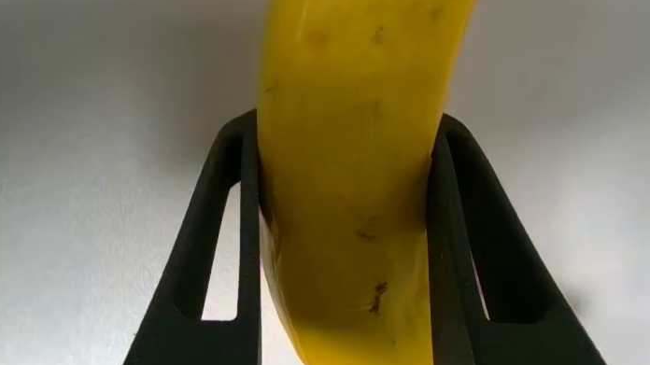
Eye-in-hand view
Distance of the banana at (x=373, y=52) from the lens? Use m. Return JSON. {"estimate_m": 0.106}
How far is pixel (x=649, y=339) from me, looking through this camera? Use m. Return JSON. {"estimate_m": 0.237}
What's the z-distance of pixel (x=96, y=138) from the camera? Use m. Return JSON. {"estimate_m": 0.155}
Guess how far pixel (x=598, y=44) is from the lens. Use m. Return JSON. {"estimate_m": 0.186}
distance camera pixel (x=49, y=358)
Use m. Return JSON. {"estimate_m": 0.174}
Tell me how far it is between the banana at (x=373, y=52) and pixel (x=80, y=70). Use m. Return JSON. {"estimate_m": 0.081}
Give me the range from the camera to pixel (x=80, y=70). Use m. Return JSON. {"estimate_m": 0.148}
